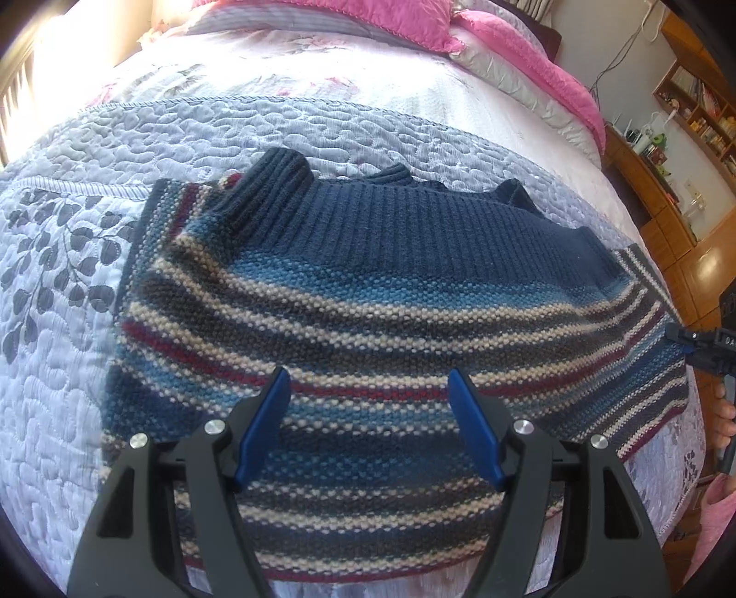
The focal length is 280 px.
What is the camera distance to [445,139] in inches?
11.62

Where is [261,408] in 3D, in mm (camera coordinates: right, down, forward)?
(-36, 36, 86)

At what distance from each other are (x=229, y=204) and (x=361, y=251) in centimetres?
8.8

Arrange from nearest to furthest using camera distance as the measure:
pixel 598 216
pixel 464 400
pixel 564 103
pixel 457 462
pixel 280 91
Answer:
pixel 464 400, pixel 457 462, pixel 280 91, pixel 598 216, pixel 564 103

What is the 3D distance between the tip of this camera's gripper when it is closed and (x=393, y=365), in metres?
0.019

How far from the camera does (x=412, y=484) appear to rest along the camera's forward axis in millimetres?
118

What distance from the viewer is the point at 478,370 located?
5.95 inches

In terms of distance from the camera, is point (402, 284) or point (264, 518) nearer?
point (264, 518)

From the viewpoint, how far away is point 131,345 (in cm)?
10.3

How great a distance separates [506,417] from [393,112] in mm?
342

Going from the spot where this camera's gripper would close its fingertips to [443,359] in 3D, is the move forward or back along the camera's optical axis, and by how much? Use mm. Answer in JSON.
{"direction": "forward", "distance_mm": 21}

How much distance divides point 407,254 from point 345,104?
230 millimetres

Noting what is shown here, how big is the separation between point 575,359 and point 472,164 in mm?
241

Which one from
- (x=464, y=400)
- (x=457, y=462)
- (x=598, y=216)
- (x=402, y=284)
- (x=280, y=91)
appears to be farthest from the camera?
(x=598, y=216)

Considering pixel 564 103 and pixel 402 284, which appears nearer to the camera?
pixel 402 284

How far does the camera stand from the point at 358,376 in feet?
0.455

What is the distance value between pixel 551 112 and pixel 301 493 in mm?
1027

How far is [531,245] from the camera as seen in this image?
0.203 m

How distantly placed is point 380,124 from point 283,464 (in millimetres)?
319

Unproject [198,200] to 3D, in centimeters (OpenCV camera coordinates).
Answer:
(-12.1, -7.2, 16.4)

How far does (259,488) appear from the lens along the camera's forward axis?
10.6 centimetres

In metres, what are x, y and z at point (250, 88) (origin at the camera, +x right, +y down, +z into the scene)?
(-0.147, -0.265, 0.251)

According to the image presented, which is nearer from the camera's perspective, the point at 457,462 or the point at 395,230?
the point at 457,462

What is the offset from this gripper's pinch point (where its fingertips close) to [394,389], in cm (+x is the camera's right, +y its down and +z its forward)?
(1.3, 0.9, 0.6)

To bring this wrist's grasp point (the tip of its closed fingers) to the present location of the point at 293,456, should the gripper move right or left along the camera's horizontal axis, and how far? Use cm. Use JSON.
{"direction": "left", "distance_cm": 3.5}

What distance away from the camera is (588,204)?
15.23 inches

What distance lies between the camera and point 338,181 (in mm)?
214
